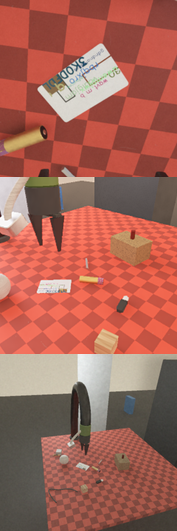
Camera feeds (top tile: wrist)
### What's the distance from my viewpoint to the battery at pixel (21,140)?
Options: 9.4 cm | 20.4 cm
20.4 cm

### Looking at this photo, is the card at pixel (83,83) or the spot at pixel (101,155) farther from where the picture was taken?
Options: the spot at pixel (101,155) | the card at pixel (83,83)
the spot at pixel (101,155)

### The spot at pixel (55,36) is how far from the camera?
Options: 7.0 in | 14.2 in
7.0 in

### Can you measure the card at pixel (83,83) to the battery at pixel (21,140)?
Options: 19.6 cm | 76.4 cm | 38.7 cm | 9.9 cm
9.9 cm

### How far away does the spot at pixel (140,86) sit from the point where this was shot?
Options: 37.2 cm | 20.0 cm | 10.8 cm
20.0 cm

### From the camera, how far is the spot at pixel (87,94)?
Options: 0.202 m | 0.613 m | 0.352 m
0.202 m

